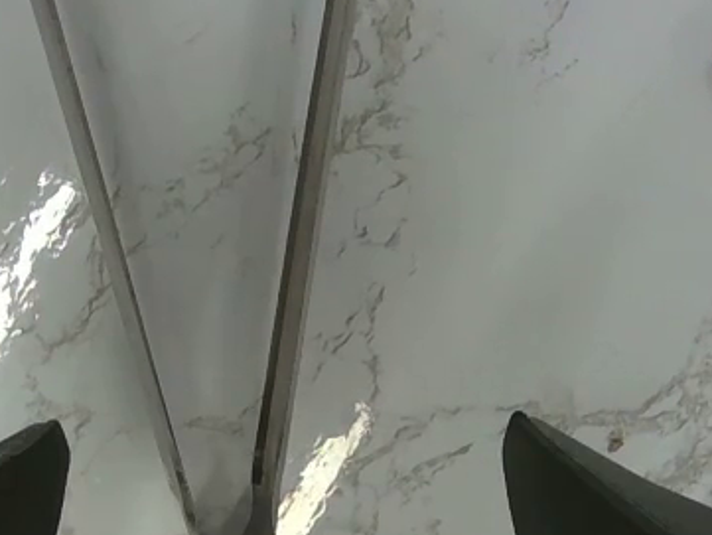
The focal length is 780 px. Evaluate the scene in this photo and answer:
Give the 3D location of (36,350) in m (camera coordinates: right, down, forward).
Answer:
(-0.083, 0.021, 0.194)

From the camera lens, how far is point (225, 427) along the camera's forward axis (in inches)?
8.15

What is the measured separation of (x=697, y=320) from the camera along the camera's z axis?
0.24 m

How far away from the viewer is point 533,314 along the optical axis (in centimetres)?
22.6

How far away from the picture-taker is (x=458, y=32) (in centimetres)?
21.5

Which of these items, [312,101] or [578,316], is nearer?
[312,101]

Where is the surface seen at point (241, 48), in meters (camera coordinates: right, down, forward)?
(-0.030, -0.056, 0.202)

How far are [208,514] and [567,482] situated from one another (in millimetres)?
121

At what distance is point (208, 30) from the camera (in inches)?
7.86

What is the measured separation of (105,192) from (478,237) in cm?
10.1

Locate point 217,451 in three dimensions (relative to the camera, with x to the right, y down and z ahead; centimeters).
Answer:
(-3.8, 5.0, 20.7)

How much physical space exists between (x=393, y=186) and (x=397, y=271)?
23 mm

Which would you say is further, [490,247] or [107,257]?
[490,247]

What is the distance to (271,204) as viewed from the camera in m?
0.21

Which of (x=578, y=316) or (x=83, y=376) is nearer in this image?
(x=83, y=376)

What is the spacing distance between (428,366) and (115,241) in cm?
9.2

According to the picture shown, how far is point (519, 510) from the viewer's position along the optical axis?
141 mm

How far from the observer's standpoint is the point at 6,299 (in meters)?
0.19

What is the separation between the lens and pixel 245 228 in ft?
0.67

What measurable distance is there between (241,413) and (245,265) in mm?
40

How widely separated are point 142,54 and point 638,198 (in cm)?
14.2
